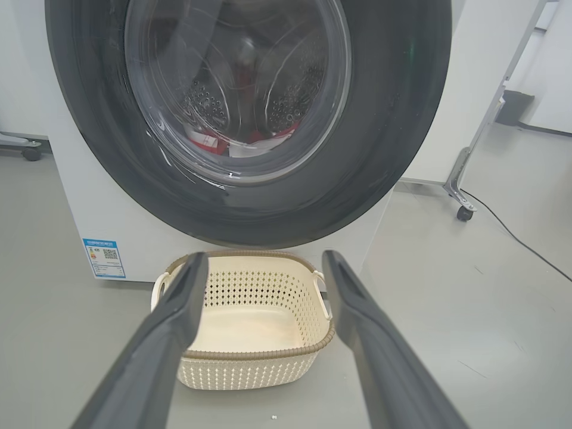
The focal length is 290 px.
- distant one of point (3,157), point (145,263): Point (3,157).
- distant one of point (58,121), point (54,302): Point (54,302).
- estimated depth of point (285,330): 0.46 meters.
